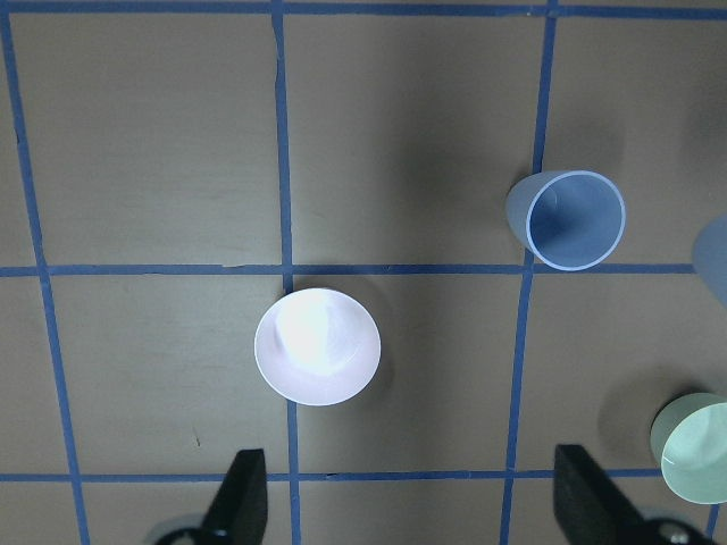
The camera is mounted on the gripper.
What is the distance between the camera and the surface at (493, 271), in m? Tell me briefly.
In camera coordinates, the surface at (493, 271) has a depth of 0.525 m.
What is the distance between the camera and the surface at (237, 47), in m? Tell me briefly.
In camera coordinates, the surface at (237, 47) has a depth of 0.460 m.
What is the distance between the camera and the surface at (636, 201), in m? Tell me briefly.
In camera coordinates, the surface at (636, 201) has a depth of 0.506 m.
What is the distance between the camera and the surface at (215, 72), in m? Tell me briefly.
In camera coordinates, the surface at (215, 72) has a depth of 0.465 m.
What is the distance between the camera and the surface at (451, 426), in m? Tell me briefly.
In camera coordinates, the surface at (451, 426) has a depth of 0.573 m.
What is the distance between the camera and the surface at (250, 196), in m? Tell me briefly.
In camera coordinates, the surface at (250, 196) has a depth of 0.499 m.
